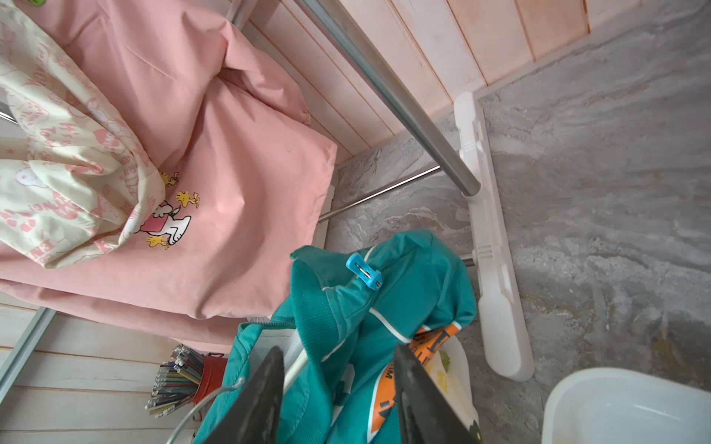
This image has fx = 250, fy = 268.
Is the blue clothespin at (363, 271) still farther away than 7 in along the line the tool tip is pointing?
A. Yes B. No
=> B.
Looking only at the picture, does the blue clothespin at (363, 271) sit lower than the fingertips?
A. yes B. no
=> B.
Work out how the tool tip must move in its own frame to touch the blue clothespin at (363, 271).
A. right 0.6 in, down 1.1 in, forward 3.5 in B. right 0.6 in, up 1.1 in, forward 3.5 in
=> A.
